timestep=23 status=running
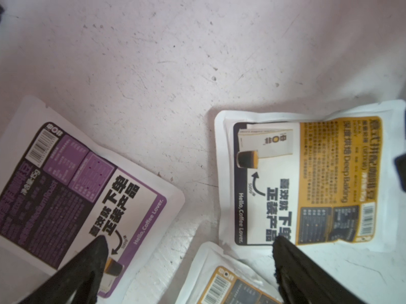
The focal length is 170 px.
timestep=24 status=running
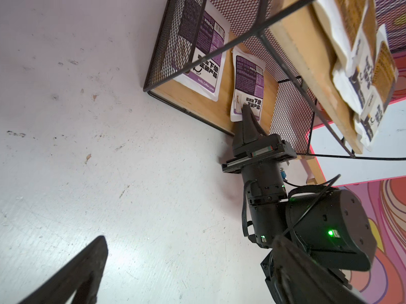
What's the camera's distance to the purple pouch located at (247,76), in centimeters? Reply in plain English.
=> Around 31.5 cm.
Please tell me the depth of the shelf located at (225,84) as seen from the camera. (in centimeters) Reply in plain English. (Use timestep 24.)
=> 28.9 cm from the camera.
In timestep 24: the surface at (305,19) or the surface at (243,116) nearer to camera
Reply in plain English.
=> The surface at (305,19), I think.
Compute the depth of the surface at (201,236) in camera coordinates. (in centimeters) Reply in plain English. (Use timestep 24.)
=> About 29.7 cm.
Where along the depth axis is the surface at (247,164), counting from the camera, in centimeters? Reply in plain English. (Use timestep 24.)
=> Estimated at 27.2 cm.
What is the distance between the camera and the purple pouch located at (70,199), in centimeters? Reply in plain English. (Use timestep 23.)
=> 10.6 cm or so.
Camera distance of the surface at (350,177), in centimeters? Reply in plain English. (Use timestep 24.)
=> About 53.7 cm.
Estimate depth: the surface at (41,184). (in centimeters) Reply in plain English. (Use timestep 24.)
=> Roughly 15.2 cm.
